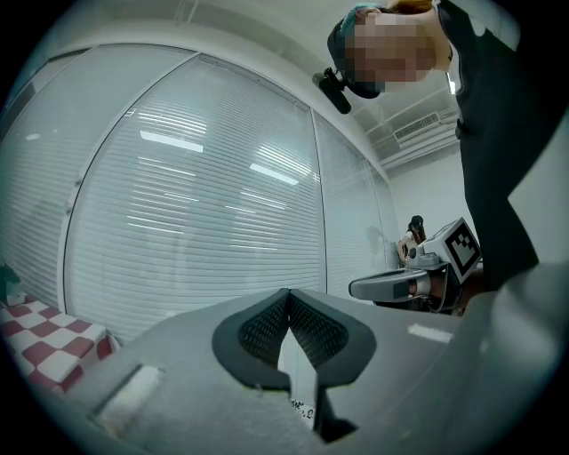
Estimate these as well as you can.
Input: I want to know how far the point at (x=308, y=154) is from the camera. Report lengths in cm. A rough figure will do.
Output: 85
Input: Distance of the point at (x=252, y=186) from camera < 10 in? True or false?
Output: False
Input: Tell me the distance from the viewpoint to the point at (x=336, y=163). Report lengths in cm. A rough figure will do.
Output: 104
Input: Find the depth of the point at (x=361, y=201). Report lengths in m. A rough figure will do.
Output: 1.15
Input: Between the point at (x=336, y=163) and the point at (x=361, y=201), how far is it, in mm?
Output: 427
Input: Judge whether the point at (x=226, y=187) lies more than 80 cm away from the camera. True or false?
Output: False
